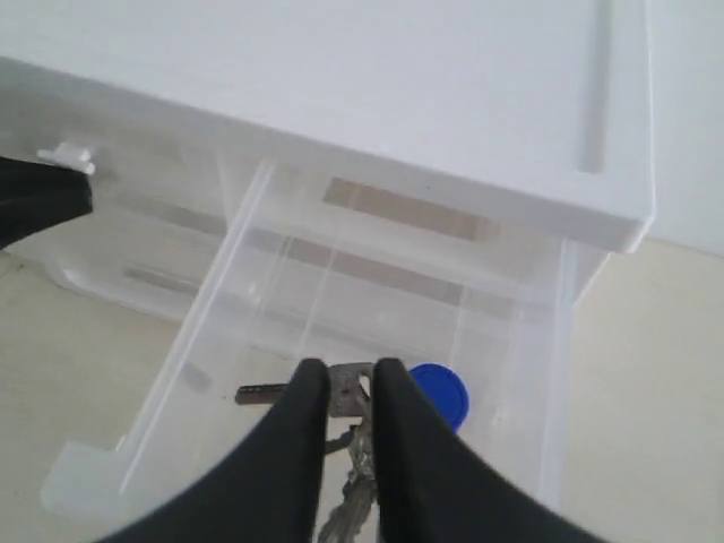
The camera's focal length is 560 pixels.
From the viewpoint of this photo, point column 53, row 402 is 15.0 in away.
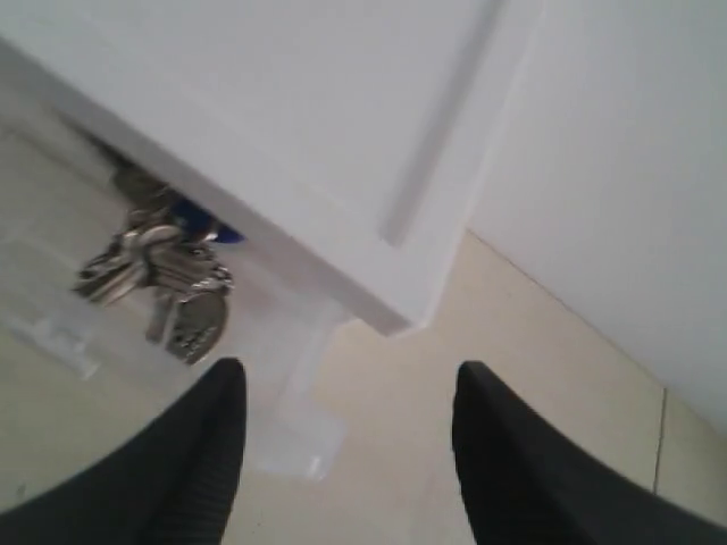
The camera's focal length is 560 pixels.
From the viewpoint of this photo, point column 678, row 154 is 15.2 in away.
